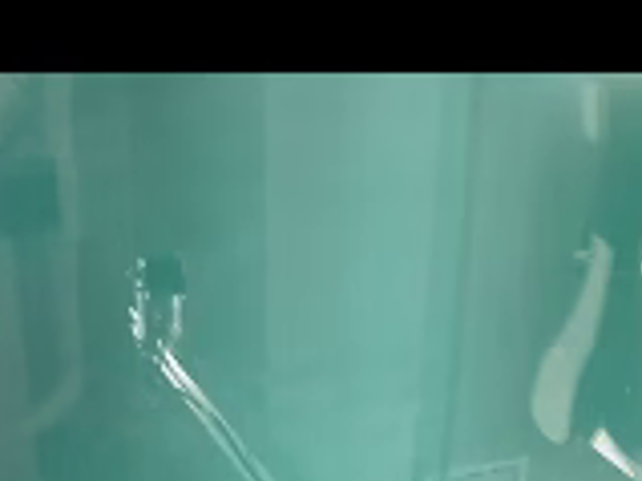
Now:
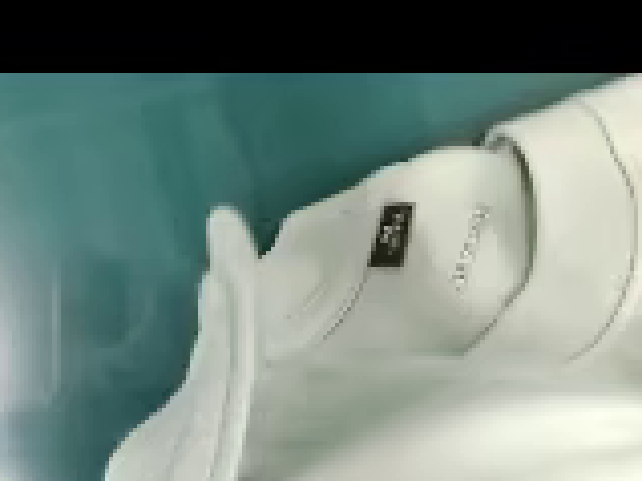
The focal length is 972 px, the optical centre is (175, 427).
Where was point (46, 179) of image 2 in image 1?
out of view
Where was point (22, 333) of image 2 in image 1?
out of view
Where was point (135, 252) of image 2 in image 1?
out of view
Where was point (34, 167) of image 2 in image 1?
out of view
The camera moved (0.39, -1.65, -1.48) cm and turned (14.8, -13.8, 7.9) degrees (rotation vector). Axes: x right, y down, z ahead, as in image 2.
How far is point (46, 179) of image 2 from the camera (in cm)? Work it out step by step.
In image 1: out of view, so can't triangulate
Estimated depth ≈ 29.1 cm
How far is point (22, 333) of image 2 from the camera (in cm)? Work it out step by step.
In image 1: out of view, so can't triangulate
Estimated depth ≈ 29.6 cm
